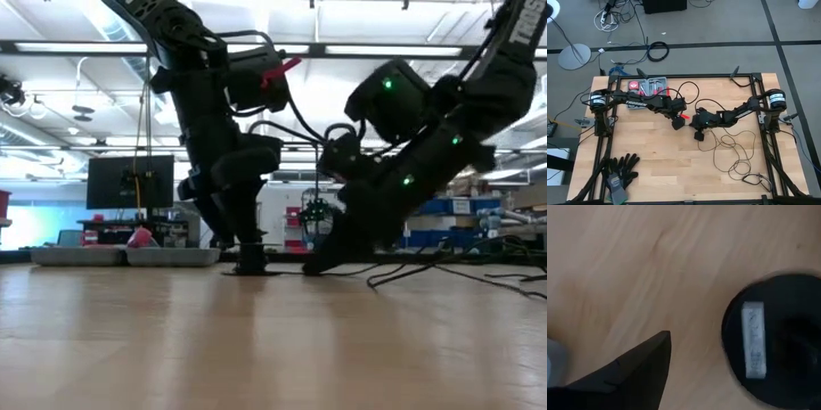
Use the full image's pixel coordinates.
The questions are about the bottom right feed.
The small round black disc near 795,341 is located 3.0 centimetres from the end effector's fingertips.
